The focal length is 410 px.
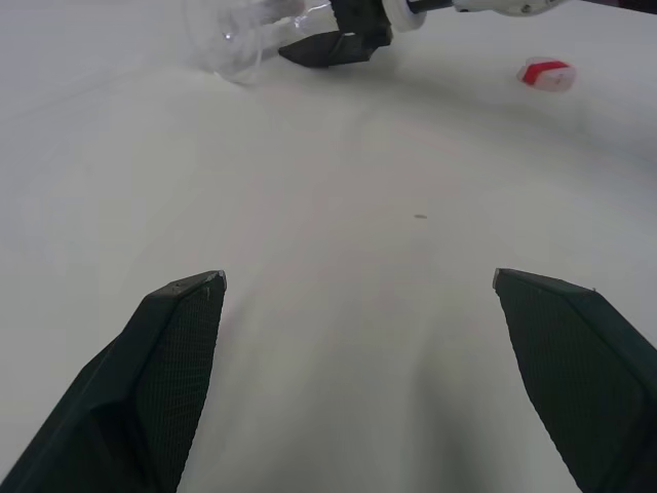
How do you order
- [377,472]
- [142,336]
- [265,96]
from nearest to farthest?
[142,336]
[377,472]
[265,96]

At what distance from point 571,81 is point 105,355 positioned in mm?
381

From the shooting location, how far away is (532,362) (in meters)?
0.086

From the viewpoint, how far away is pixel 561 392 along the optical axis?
0.076 metres

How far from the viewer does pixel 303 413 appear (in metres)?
0.123

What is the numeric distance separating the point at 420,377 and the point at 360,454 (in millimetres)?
32

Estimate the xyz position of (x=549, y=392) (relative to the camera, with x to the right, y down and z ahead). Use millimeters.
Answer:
(44, 28, 79)

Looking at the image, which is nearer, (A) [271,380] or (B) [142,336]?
(B) [142,336]

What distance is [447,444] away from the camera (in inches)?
4.69

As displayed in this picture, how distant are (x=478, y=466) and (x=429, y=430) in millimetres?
16

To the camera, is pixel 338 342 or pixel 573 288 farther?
pixel 338 342

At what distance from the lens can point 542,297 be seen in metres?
0.082

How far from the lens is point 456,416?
0.407 ft

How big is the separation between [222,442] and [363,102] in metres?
0.225

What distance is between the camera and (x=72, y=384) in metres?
0.061

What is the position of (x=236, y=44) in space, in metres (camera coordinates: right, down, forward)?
(-0.064, -0.142, 0.279)

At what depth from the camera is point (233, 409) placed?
120 millimetres

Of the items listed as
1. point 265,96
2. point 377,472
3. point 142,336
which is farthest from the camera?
point 265,96

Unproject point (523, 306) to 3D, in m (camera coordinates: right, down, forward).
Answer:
(0.044, 0.013, 0.091)

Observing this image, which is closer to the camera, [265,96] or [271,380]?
[271,380]

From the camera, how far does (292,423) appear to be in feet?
0.393

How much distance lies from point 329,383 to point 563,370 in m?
0.074

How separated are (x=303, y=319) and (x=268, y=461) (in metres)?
0.049
